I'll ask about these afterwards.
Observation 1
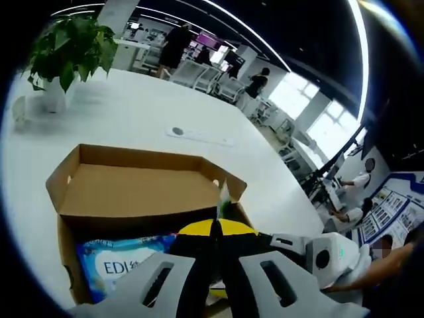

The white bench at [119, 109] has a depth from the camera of 37.5 cm.
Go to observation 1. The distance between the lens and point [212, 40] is 237.7 cm.
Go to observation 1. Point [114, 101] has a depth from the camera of 38.6 cm.
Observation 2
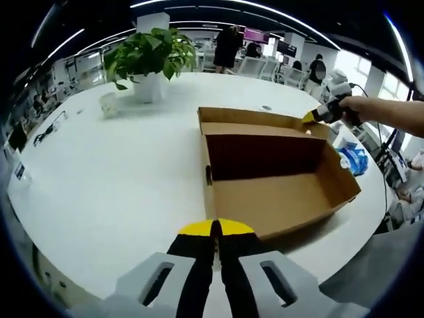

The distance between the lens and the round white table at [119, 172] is 24.6 cm.
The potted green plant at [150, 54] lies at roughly 30.7 cm from the camera.
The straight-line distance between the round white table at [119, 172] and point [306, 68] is 702.8 cm.
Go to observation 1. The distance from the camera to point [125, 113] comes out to 38.1 cm.
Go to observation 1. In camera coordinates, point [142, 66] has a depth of 211.9 cm.
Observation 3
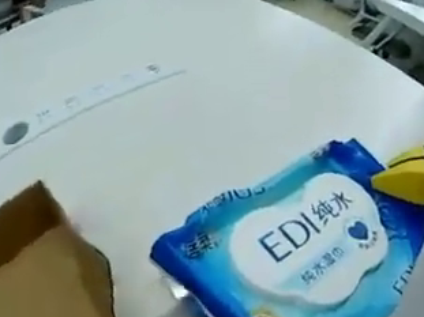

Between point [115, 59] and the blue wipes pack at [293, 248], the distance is 41.2 cm.
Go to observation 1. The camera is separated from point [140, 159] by 26.1 cm.
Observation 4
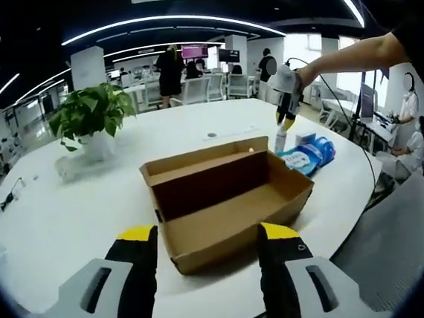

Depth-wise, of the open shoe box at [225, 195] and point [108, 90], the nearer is the open shoe box at [225, 195].
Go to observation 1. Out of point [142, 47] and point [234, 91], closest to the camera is point [142, 47].
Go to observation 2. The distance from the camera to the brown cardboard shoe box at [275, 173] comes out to 28.0 cm.
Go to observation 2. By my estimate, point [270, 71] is 213.7 cm from the camera.
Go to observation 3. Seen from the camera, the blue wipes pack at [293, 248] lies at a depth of 14.5 cm.
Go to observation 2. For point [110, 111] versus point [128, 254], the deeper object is point [110, 111].
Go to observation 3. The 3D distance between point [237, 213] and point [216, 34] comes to 44.6 cm.
